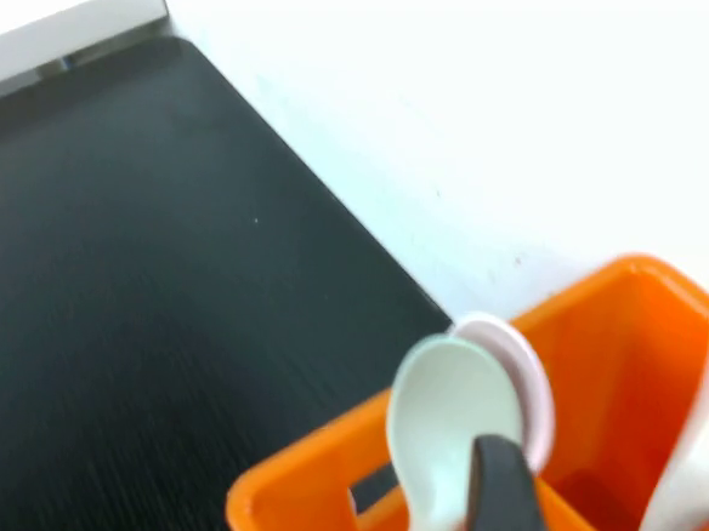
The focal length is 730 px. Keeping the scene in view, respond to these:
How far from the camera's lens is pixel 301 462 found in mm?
218

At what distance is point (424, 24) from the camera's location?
28.8 cm

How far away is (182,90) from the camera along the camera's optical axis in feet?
1.758

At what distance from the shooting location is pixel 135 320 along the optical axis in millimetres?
394

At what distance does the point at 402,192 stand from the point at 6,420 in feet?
0.735

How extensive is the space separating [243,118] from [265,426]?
243mm

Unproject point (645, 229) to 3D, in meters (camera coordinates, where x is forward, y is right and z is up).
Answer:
(0.235, 0.091, 0.011)

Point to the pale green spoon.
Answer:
(452,407)

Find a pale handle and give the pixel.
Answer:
[687,468]

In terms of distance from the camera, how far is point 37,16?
579mm

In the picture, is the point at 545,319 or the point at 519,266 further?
the point at 519,266

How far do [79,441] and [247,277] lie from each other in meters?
0.122

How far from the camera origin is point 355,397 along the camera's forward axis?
35.3 cm

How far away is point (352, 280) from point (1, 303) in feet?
0.641

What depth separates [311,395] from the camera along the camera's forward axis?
1.165 feet

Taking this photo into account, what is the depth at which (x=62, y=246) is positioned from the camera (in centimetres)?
43.6

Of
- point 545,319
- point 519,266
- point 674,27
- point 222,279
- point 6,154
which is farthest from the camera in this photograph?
point 6,154

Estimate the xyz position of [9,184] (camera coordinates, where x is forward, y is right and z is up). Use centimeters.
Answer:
(47.8, -22.3, 5.2)

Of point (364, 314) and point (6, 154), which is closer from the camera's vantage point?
point (364, 314)
